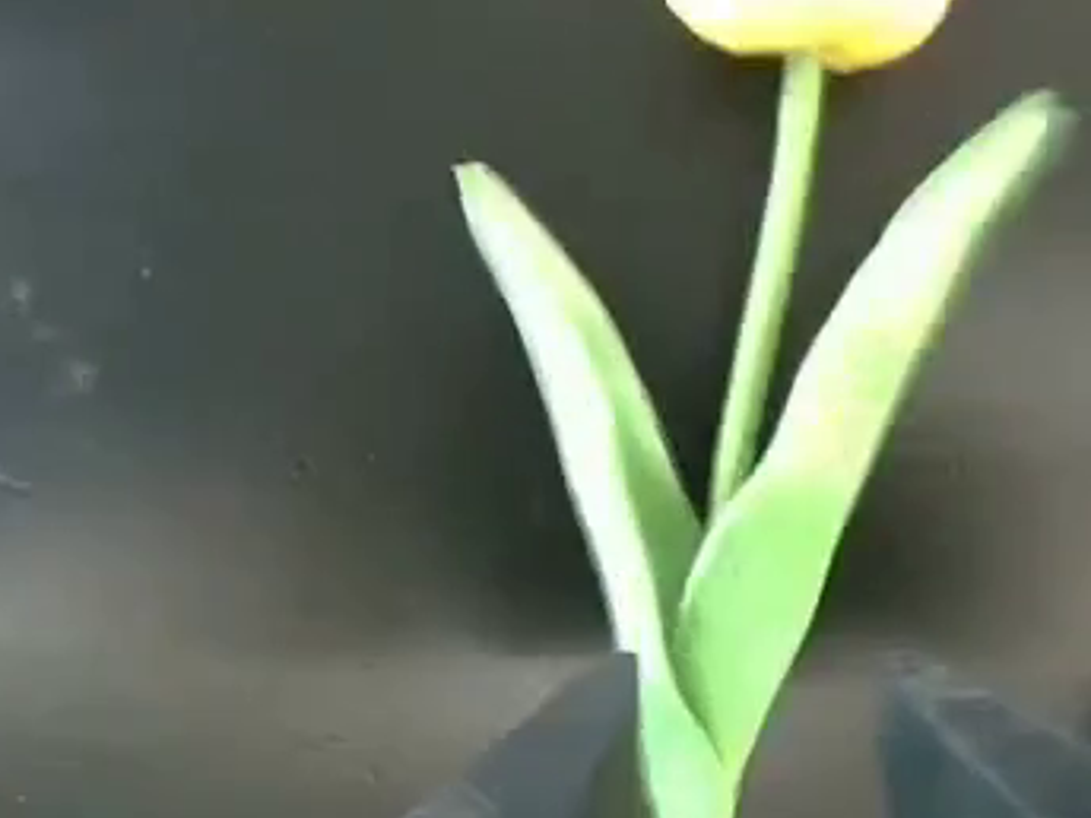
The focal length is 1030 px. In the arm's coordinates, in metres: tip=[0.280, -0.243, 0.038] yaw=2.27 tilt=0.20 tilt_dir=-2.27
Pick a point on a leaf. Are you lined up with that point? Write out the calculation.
Leaf: at (692, 775)
Going straight down, the gripper lands at: (775, 650)
Offset right in the image ~ -0.010 m
Offset up in the image ~ -0.015 m
Image right, in the arm's axes = (cos(yaw), sin(yaw)) = (cos(2.27), sin(2.27)) = (-0.644, 0.765)
Image up, in the arm's axes = (-sin(yaw), cos(yaw)) = (-0.765, -0.644)
Move = offset right * image right + offset up * image up = -0.010 * (-0.644, 0.765) + (-0.015) * (-0.765, -0.644) = (0.018, 0.002) m
New position = tip + move = (0.280, -0.243) + (0.018, 0.002) = (0.298, -0.241) m
Distance to move = sqrt(0.018**2 + 0.002**2) = 0.018 m
Lined up (within 0.02 m)? 0.018 < 0.02, so yes
